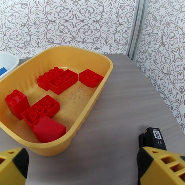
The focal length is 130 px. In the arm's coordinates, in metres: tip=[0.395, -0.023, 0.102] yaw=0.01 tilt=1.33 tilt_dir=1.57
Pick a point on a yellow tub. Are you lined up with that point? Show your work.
Yellow tub: pixel (64, 58)
Where the gripper would land if lowered straight down: (84, 178)
Error right in the picture ≈ -0.050 m
Error up in the picture ≈ 0.266 m
Picture right, in the arm's axes = (cos(yaw), sin(yaw)) = (cos(0.01), sin(0.01)) = (1.000, 0.010)
Picture up, in the arm's axes = (-sin(yaw), cos(yaw)) = (-0.010, 1.000)
Move = error right × picture right + error up × picture up = -0.050 × (1.000, 0.010) + 0.266 × (-0.010, 1.000) = (-0.053, 0.266) m
Goal = tip + move = (0.395, -0.023) + (-0.053, 0.266) = (0.342, 0.243) m
Distance to move = √((-0.053)² + 0.266²) = 0.271 m
Lined up (within 0.02 m)? 0.271 ≥ 0.02, so no
